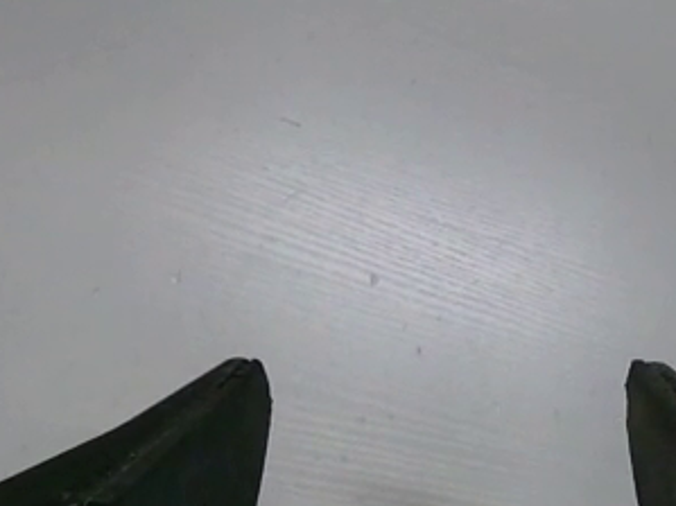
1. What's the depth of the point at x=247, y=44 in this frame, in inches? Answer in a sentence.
Along the camera's viewing axis, the point at x=247, y=44 is 16.4 inches out.
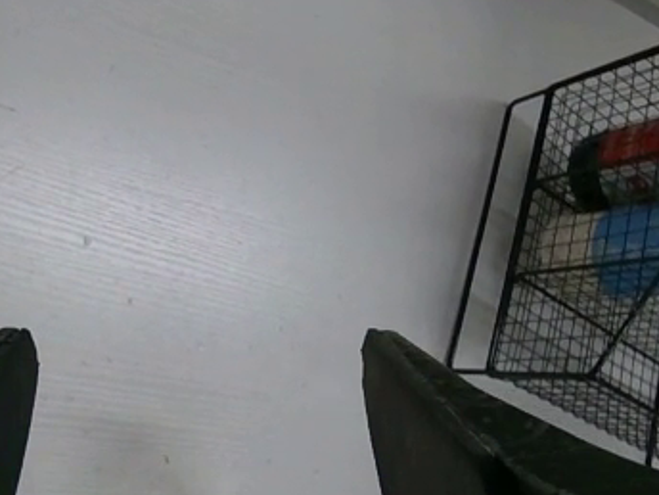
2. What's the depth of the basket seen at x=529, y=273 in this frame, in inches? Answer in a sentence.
Along the camera's viewing axis, the basket seen at x=529, y=273 is 21.2 inches out.
